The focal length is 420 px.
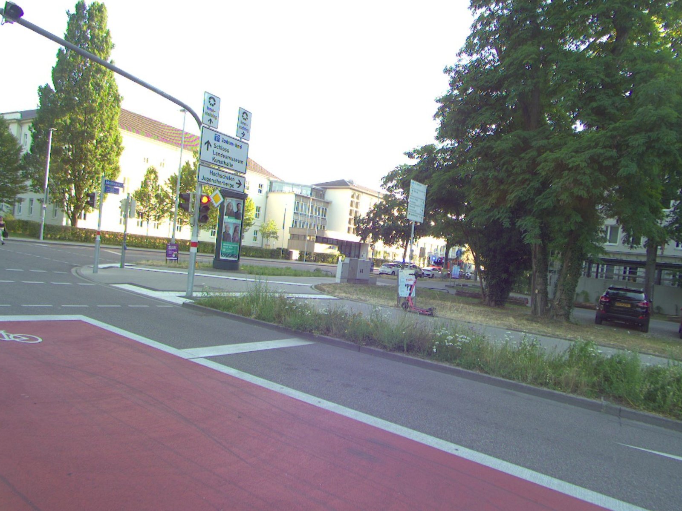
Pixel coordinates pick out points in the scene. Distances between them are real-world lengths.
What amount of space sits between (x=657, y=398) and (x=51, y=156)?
4431 centimetres

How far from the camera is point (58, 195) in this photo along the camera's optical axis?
123 ft

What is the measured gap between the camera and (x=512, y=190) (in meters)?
14.3

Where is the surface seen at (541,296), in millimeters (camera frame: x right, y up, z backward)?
(7602, -1508, -15830)

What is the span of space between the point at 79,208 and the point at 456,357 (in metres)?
42.5

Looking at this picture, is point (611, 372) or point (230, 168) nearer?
point (611, 372)

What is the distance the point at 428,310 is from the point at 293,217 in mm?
63438

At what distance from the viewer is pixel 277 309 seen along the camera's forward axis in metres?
9.96

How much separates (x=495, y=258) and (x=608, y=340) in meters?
9.27

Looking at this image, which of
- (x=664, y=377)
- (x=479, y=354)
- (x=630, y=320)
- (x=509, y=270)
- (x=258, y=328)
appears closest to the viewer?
(x=664, y=377)

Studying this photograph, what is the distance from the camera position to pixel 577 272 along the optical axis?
15.0 metres

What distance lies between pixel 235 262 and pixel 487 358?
19.2m

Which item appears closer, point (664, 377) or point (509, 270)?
point (664, 377)

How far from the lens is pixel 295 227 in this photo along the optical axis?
78424 millimetres

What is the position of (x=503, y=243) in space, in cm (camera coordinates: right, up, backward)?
(753, 54, -1944)

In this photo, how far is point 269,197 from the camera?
76668mm

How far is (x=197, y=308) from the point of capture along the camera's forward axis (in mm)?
10680

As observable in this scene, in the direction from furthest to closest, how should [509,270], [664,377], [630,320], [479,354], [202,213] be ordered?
[202,213] > [509,270] > [630,320] > [479,354] > [664,377]

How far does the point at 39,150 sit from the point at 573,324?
1697 inches

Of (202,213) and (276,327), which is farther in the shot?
(202,213)

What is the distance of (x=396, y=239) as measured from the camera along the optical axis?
36773mm

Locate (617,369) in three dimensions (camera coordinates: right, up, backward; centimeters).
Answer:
(429, -171, -643)

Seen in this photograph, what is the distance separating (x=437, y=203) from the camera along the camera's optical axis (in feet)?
63.8
